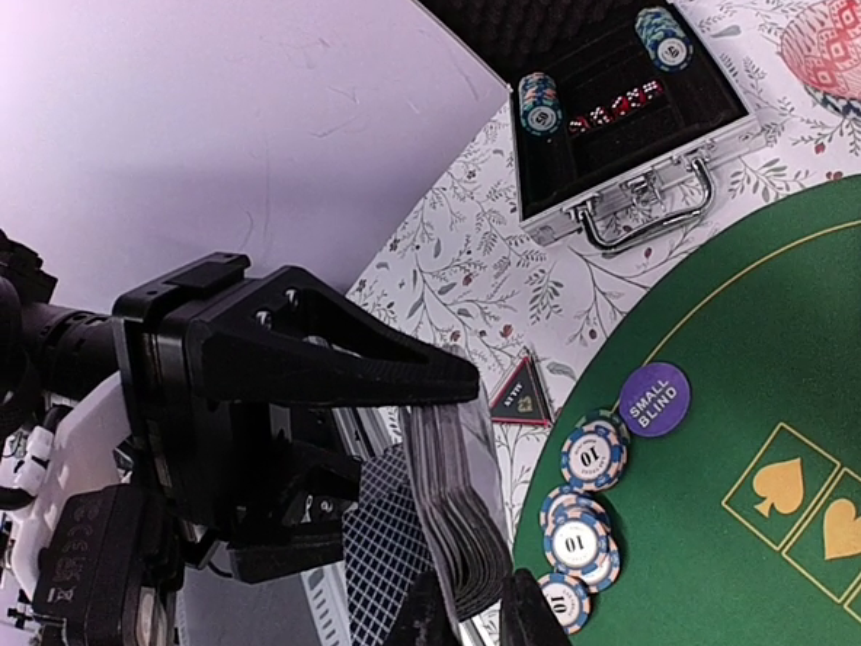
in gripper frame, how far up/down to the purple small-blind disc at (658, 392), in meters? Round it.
0.06 meters down
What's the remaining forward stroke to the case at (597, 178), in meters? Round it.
0.30 meters
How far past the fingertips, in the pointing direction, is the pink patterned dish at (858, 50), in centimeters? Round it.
24 centimeters
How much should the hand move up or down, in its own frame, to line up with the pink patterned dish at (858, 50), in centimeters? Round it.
17 centimeters up
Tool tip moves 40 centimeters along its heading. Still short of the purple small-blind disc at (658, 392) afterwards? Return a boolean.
false
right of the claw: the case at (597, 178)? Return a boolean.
true
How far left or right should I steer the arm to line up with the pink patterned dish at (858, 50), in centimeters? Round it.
29 centimeters to the right
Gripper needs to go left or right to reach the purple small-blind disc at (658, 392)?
right
